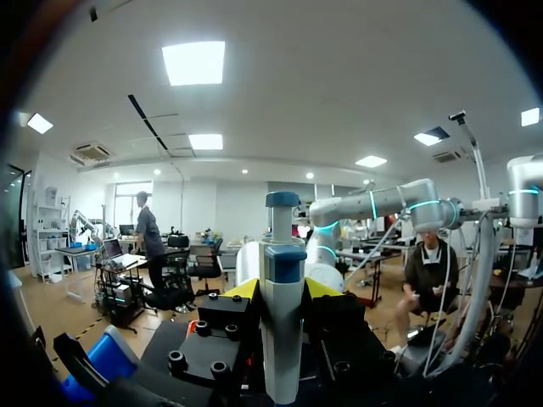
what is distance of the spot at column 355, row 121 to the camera Roughly 92.6in.
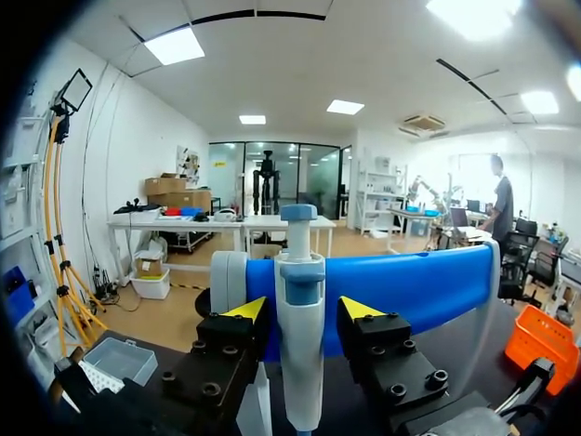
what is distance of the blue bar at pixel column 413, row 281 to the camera Roughly 4.7in.
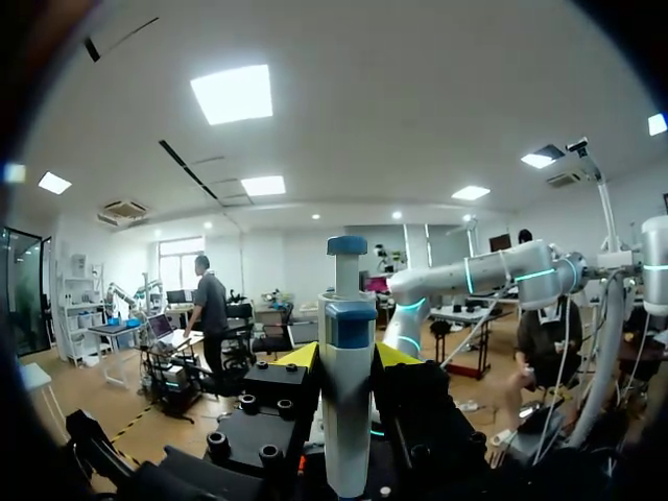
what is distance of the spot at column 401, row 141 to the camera Roughly 85.9in.
